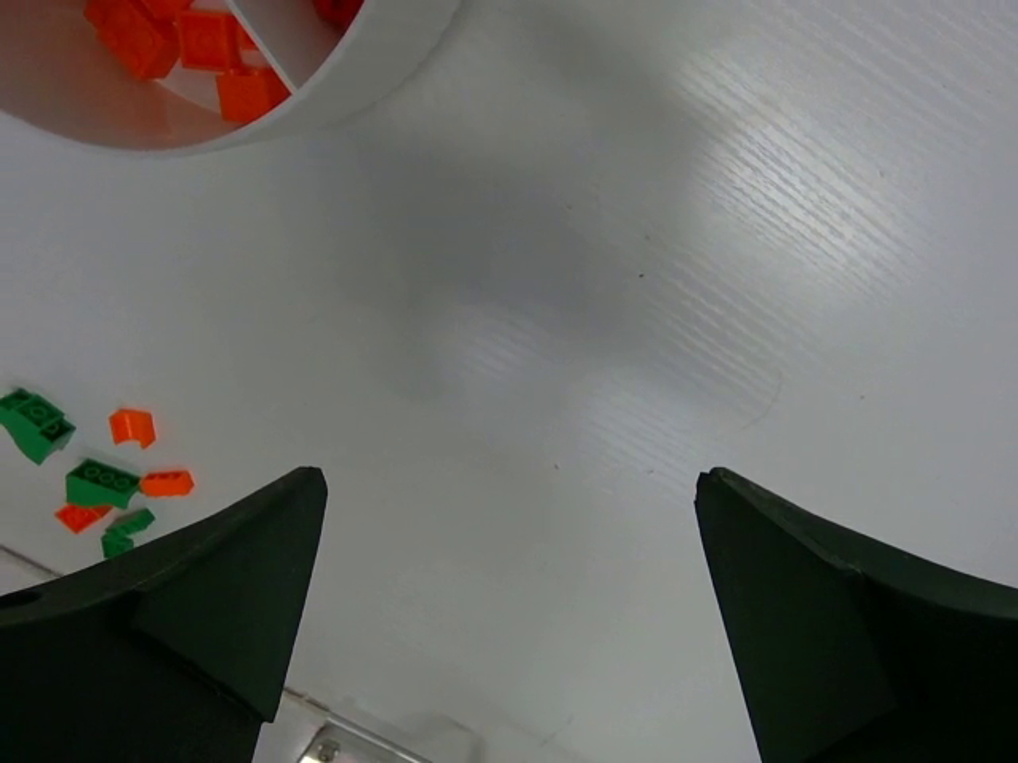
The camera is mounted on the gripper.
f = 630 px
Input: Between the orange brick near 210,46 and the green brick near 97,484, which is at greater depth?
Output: green brick
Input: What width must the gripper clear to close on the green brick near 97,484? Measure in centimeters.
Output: 2.1
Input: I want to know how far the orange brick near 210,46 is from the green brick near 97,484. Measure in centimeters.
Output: 22.5
